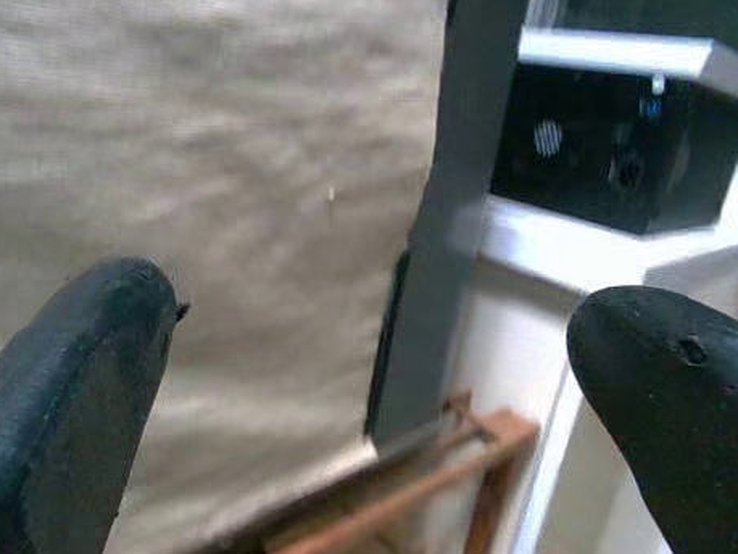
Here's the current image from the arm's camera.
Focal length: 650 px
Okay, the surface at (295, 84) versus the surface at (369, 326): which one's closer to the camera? The surface at (295, 84), it seems.
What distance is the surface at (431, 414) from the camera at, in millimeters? I'd say 487 millimeters.
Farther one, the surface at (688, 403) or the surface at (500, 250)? The farther one is the surface at (500, 250).
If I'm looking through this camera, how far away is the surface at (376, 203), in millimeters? 344 millimeters or so.
